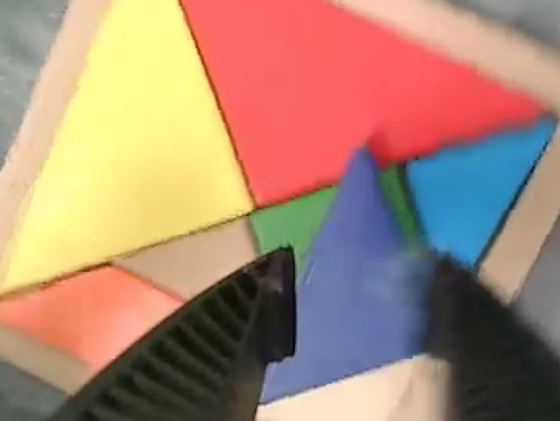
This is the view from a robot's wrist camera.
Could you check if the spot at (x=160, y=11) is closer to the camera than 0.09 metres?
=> No
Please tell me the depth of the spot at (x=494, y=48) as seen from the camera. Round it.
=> The distance between the camera and the spot at (x=494, y=48) comes out to 0.15 metres.
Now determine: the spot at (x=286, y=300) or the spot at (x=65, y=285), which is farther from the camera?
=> Between the spot at (x=286, y=300) and the spot at (x=65, y=285), the object deeper in the scene is the spot at (x=65, y=285).
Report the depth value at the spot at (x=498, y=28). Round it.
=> Looking through the camera, the spot at (x=498, y=28) is about 0.15 metres away.
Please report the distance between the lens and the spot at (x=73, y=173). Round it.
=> The spot at (x=73, y=173) is at a depth of 0.17 metres.
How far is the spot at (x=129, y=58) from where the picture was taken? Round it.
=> The spot at (x=129, y=58) has a depth from the camera of 0.16 metres.
